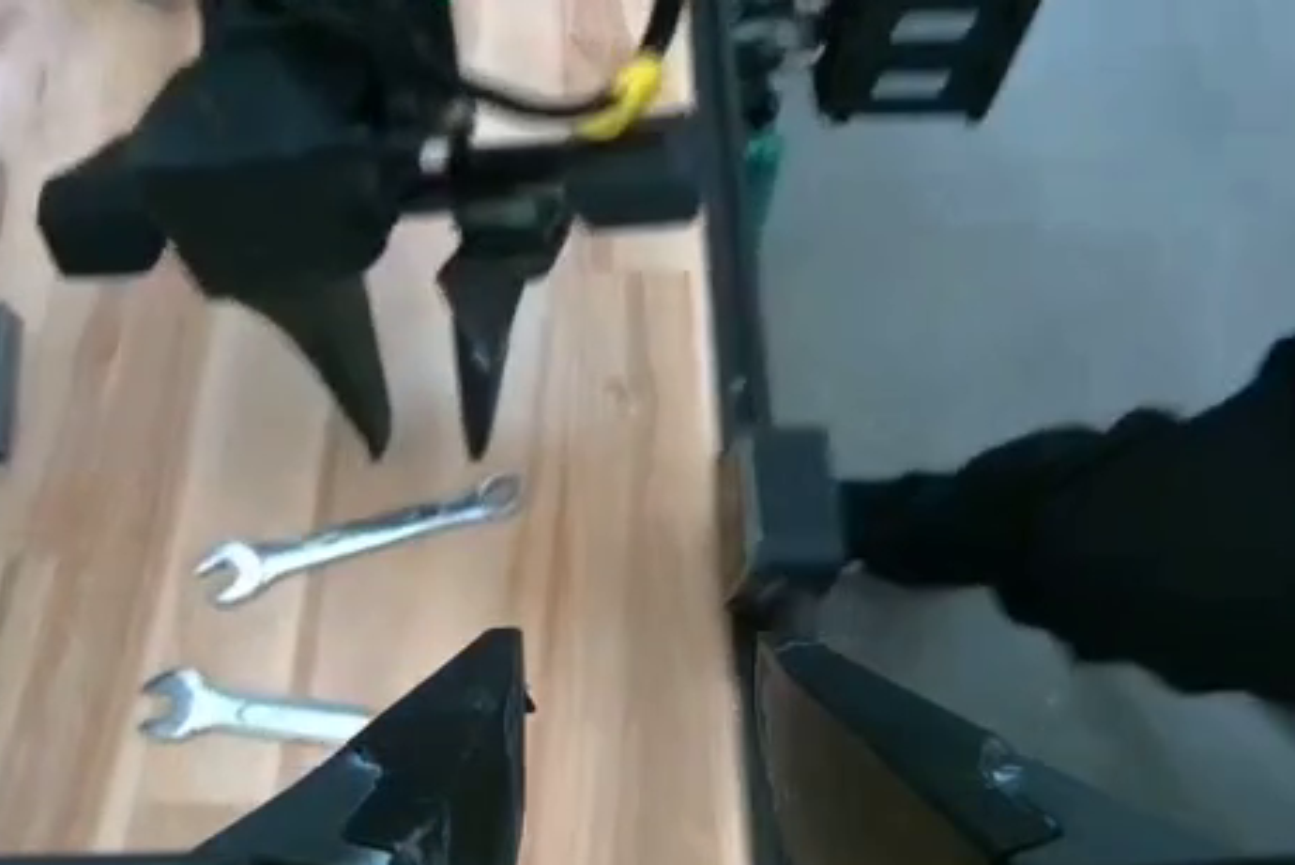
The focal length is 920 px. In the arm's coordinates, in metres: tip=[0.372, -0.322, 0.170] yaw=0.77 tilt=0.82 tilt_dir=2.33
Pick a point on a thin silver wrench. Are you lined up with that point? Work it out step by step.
Thin silver wrench: pixel (257, 562)
Going straight down, the gripper lands at: (591, 857)
Offset right in the picture ≈ -0.110 m
Offset up in the picture ≈ 0.092 m
Picture right, in the arm's axes = (cos(yaw), sin(yaw)) = (cos(0.77), sin(0.77)) = (0.718, 0.696)
Picture up, in the arm's axes = (-sin(yaw), cos(yaw)) = (-0.696, 0.718)
Move = offset right × picture right + offset up × picture up = -0.110 × (0.718, 0.696) + 0.092 × (-0.696, 0.718) = (-0.143, -0.011) m
Target = tip + move = (0.372, -0.322) + (-0.143, -0.011) = (0.229, -0.333) m
Distance to move = √((-0.143)² + (-0.011)²) = 0.143 m
Lined up (within 0.02 m)? 0.143 ≥ 0.02, so no
